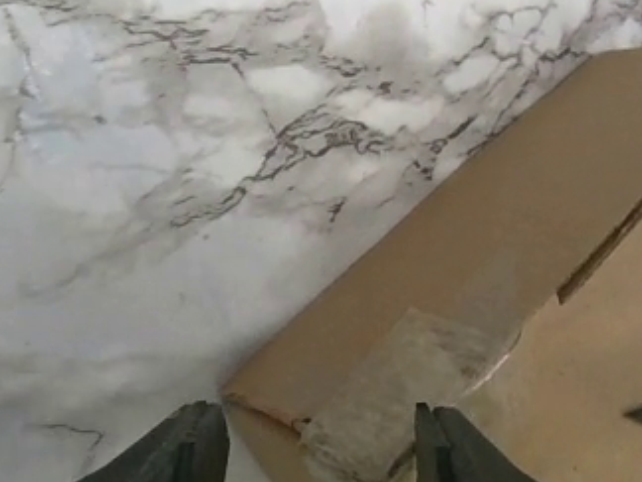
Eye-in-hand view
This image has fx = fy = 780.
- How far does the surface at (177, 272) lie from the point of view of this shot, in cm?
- 18.4 cm
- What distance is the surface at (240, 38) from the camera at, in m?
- 0.187 m
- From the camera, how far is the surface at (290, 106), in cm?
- 19.7 cm
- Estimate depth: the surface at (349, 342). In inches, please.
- 7.2 in
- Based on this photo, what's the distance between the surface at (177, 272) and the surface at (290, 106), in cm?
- 5.0 cm
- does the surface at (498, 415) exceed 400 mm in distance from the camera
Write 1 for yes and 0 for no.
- 0
